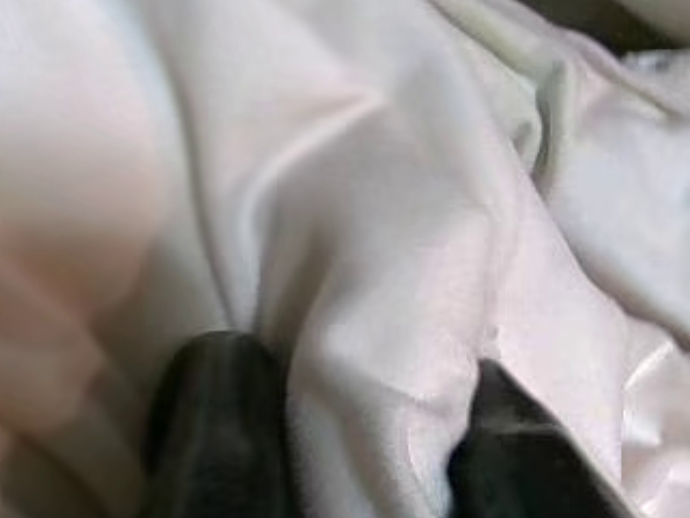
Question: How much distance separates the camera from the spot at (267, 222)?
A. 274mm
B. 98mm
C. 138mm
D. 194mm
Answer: B.

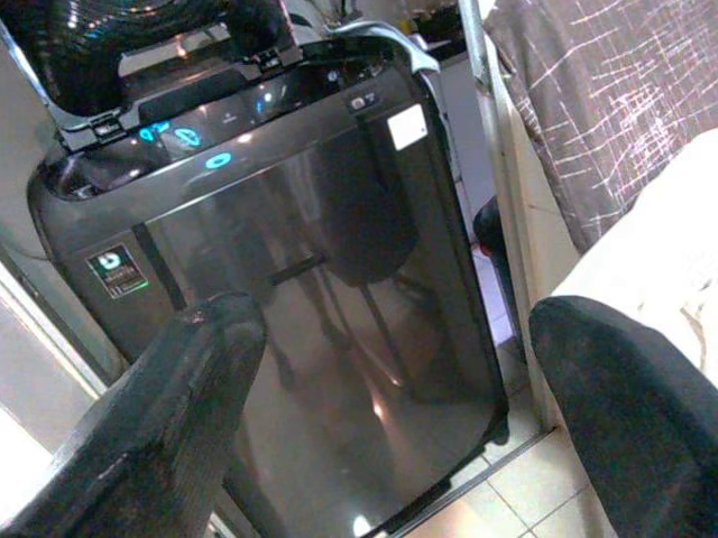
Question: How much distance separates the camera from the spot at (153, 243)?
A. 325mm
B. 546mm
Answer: B.

